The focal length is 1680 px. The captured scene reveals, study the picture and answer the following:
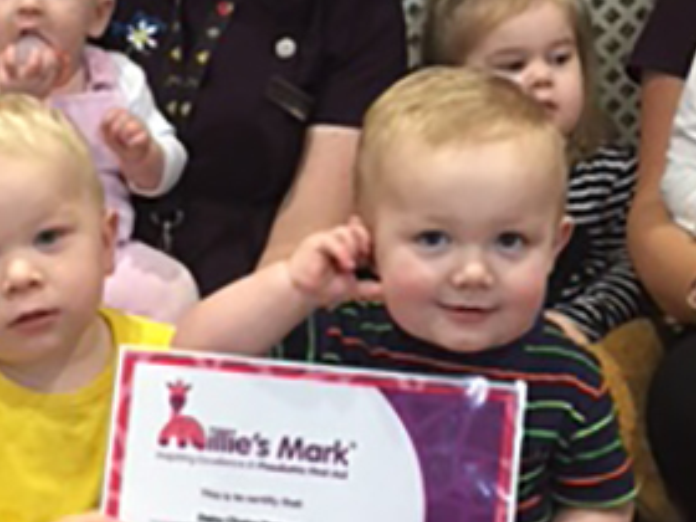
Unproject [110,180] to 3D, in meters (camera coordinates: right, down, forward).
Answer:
(-0.30, -0.10, 2.12)

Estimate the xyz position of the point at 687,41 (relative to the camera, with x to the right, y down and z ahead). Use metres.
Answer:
(0.45, -0.29, 2.25)

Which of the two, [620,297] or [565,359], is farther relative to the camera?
[620,297]

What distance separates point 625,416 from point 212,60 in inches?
27.5

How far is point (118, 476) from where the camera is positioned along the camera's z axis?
4.98ft

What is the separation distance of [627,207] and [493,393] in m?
0.95

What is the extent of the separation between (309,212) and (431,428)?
70 cm

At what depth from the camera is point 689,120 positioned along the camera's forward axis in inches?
83.9

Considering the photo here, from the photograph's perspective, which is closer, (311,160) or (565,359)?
(565,359)

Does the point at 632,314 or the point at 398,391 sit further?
the point at 632,314

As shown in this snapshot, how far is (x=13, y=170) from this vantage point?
4.87 ft

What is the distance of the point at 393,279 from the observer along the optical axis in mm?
1513

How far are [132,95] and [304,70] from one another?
24 cm

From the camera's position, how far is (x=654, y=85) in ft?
7.40

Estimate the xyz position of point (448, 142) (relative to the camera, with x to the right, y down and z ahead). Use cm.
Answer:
(9, -10, 148)

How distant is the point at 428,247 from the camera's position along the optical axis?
150 cm

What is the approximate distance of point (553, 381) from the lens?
157cm

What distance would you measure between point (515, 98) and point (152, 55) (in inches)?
31.2

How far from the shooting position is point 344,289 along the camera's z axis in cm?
152

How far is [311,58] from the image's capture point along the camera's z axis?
2217 mm

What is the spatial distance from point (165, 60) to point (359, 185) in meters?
0.70
